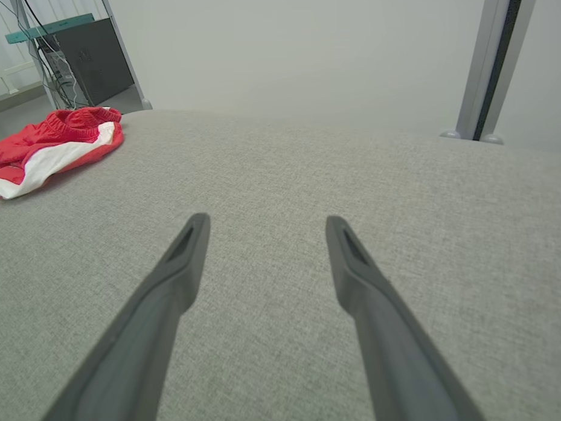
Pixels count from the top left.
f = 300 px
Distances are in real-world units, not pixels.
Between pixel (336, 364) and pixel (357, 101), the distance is 0.594 m.
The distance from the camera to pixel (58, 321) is 0.192 m.
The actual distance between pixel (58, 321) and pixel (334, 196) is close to 0.223 m.
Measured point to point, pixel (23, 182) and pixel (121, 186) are 0.115 m apart.
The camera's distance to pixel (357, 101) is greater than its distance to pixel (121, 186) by 0.326 m.
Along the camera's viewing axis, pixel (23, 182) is 0.309 m out.
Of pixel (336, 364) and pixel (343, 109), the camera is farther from pixel (343, 109).
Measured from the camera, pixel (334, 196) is 0.252 m away.
